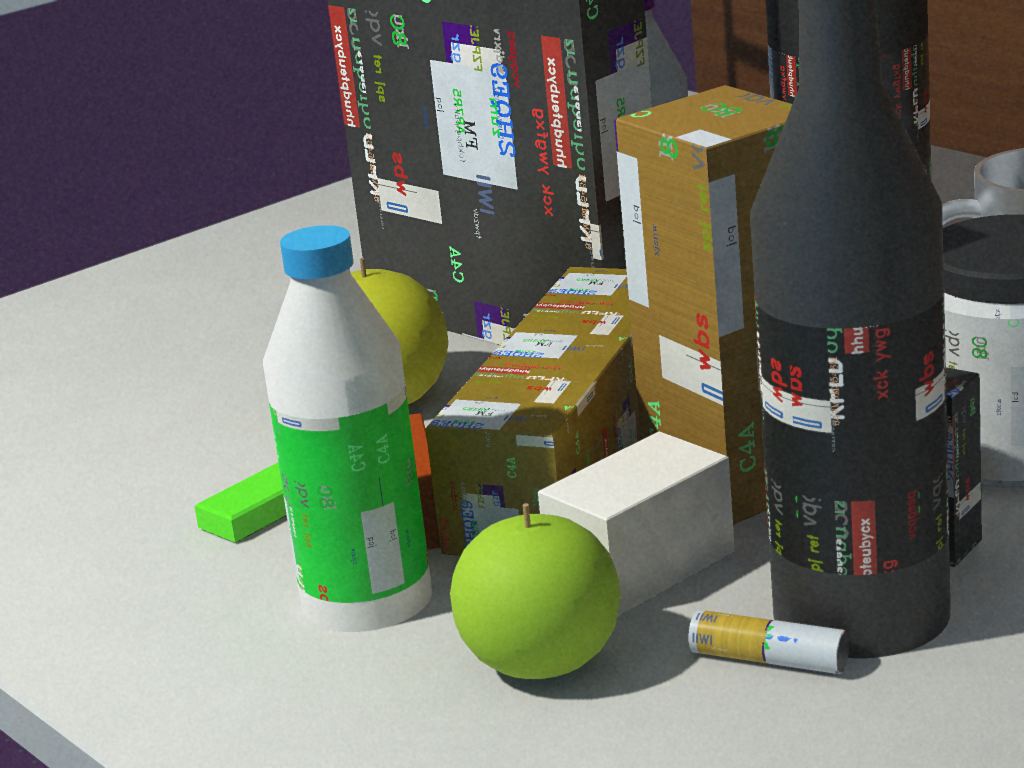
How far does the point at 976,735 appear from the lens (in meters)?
0.856

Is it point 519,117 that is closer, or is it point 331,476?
point 331,476

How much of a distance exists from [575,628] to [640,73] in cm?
38.4

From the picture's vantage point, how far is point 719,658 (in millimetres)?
926

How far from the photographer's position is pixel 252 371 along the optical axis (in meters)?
1.262

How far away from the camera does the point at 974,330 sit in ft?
3.312

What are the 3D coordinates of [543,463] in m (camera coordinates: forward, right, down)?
(0.993, 0.014, 0.036)

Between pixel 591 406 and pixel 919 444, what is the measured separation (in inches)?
7.77

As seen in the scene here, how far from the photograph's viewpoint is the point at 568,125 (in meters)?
1.158

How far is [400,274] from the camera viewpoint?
118.2 cm

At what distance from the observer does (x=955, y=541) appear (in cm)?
97.1

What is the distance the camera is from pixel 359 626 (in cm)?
97.6

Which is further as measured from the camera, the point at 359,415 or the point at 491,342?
the point at 491,342

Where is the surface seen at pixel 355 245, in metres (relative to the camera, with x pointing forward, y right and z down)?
(1.439, -0.103, -0.091)

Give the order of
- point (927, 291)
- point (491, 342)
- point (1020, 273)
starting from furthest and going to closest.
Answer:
point (491, 342), point (1020, 273), point (927, 291)

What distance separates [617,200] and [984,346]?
0.807ft

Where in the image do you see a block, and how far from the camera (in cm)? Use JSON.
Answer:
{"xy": [244, 506], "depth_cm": 107.0}

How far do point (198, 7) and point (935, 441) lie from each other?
16.021 feet
